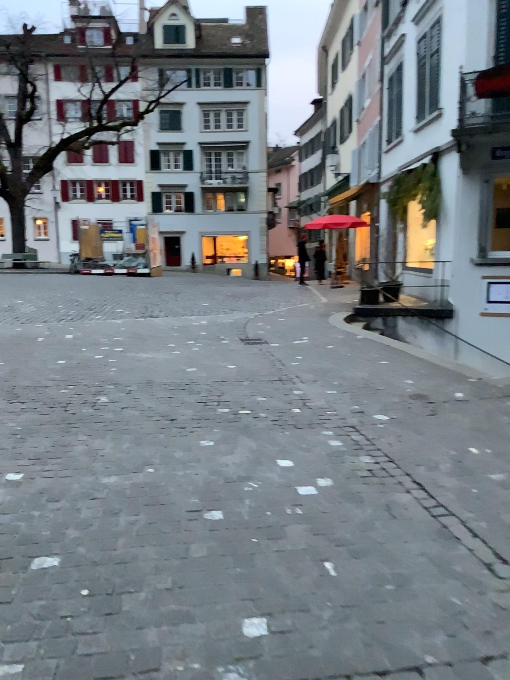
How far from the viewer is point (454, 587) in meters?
2.17

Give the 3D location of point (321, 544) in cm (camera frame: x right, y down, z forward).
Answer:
(30, 93, 247)

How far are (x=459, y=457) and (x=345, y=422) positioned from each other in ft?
3.08

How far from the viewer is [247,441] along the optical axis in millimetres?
3822

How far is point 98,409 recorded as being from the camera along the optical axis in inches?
175

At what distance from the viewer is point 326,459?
349cm

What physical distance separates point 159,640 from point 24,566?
74 centimetres

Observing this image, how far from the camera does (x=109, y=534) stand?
2.51 m

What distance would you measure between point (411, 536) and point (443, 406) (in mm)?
2233

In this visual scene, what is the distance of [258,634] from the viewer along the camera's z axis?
1872 mm

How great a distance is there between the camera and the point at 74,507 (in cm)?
277

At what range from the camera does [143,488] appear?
9.85ft

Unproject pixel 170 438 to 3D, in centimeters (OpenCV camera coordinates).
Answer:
(-57, 72, 384)

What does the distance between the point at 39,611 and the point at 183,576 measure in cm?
52

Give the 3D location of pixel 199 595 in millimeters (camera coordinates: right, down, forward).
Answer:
(-202, 970, 2080)

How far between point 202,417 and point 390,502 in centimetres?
182

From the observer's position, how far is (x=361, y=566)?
2.30 meters
